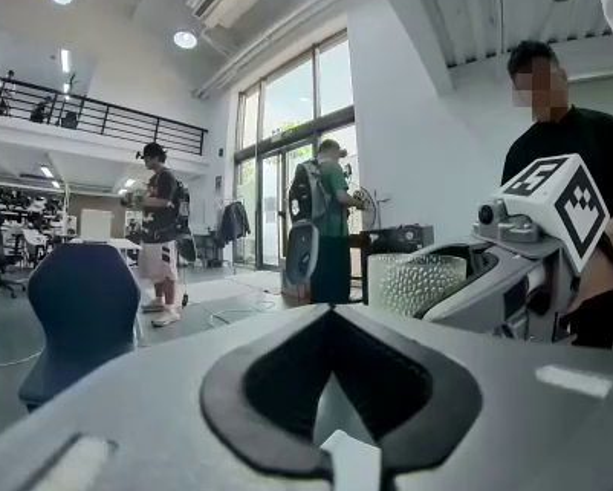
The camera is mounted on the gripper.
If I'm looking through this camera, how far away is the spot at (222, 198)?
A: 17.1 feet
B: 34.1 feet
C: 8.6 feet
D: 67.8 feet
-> A
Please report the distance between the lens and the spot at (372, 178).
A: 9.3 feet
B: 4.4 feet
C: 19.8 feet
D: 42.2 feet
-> A
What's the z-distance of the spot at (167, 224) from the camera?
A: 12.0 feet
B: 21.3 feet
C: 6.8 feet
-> C
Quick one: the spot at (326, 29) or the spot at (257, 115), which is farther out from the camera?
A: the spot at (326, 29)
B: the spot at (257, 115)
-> B
